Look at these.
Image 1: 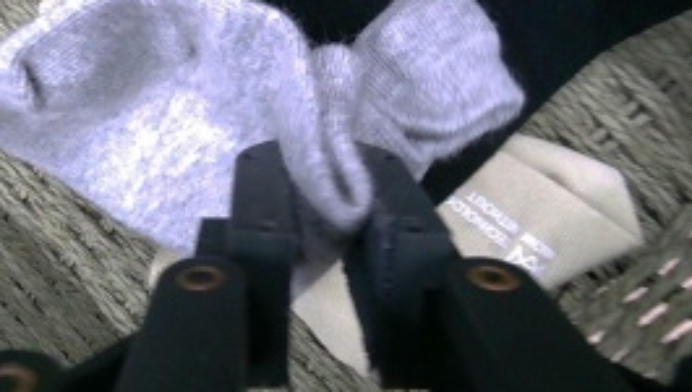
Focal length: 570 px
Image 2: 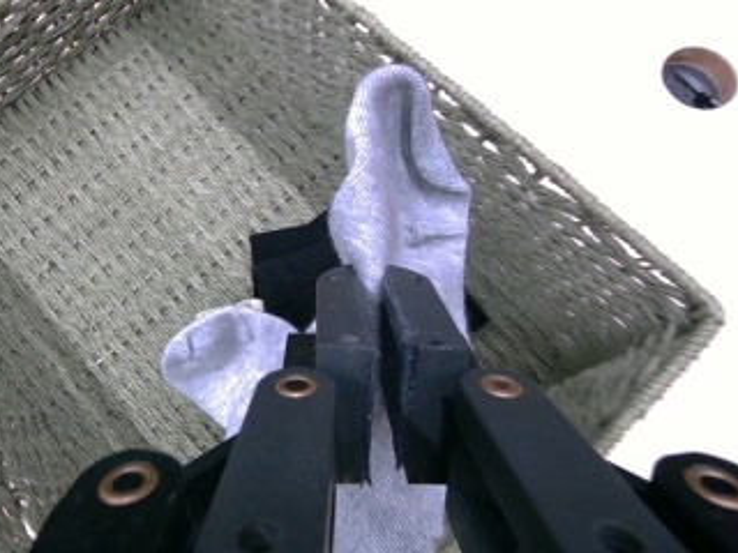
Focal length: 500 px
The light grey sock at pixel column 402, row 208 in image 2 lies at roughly 143mm from the camera.
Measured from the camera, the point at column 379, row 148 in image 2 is 124mm away.
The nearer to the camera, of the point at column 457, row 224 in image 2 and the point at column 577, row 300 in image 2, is the point at column 457, row 224 in image 2.
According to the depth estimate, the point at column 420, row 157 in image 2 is 137mm from the camera.
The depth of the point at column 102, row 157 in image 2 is 316mm.
